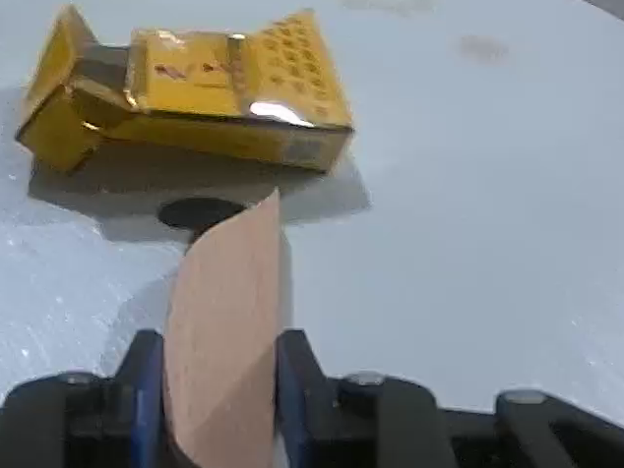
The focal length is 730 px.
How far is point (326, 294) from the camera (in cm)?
19.5
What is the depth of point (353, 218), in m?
0.218
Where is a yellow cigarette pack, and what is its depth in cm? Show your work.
Position in the image: (261, 94)
Edges: (29, 88), (341, 88)
Apparent size = 341 - 29 = 312 px
Real size ≈ 9.6 cm
Depth = focal length · real size / apparent size = 730 · 9.6 / 312 = 22.5 cm
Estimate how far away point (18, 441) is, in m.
0.077
